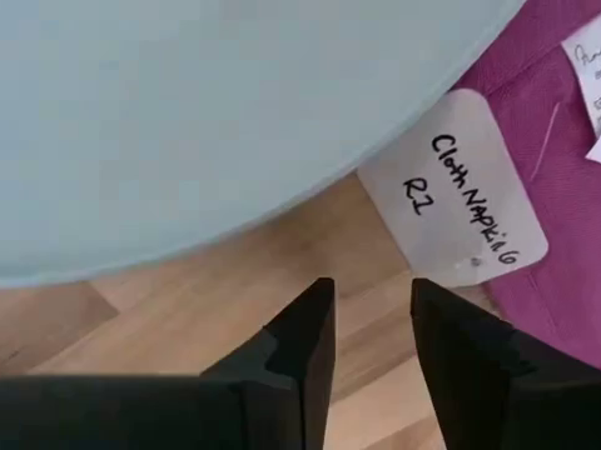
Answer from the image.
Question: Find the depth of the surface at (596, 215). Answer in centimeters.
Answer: 10.4

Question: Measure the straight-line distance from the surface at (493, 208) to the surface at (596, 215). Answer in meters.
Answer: 0.031

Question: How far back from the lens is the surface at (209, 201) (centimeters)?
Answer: 8.7

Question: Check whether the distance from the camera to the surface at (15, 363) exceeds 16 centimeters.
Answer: No.

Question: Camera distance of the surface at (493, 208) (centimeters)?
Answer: 10.3

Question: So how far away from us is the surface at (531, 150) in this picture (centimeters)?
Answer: 9.7

